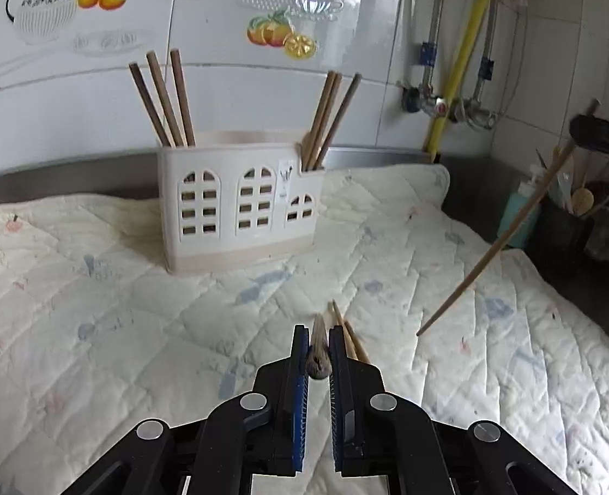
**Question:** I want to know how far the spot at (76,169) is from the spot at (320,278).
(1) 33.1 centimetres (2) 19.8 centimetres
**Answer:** (1) 33.1 centimetres

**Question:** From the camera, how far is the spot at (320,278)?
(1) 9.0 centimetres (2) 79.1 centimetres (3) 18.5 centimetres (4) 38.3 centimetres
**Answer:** (4) 38.3 centimetres

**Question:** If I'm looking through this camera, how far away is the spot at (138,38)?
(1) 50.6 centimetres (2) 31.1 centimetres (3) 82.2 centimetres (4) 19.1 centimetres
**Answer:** (2) 31.1 centimetres

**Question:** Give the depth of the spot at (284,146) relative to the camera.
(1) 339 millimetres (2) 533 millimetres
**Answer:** (1) 339 millimetres

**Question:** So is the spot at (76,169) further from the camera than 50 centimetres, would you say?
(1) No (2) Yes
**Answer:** (1) No

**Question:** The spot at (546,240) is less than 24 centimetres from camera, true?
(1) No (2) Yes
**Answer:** (1) No

